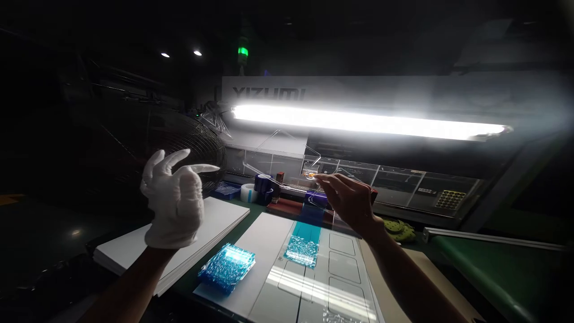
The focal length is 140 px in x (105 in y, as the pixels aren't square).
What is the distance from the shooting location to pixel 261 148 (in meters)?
0.980

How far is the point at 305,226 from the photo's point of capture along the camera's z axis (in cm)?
78.9

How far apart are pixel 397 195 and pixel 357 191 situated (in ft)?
2.918

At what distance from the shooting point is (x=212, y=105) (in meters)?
0.886

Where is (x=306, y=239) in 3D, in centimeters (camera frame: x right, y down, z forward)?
(10.8, 51.5, 69.3)

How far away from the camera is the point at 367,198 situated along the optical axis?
0.200 m

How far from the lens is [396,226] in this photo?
2.733ft

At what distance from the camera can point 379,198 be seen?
85.4cm

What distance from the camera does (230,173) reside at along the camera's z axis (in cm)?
109.7

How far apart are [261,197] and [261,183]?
136 mm

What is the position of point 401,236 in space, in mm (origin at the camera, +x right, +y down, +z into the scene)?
(647, 551, 767)

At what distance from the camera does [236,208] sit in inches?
34.15

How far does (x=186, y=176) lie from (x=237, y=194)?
37.64 inches

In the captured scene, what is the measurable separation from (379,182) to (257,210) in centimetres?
77.9

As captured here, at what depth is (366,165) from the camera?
0.838m

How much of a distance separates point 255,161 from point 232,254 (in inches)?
27.04

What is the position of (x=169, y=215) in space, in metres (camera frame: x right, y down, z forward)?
(-0.130, 0.081, 0.156)
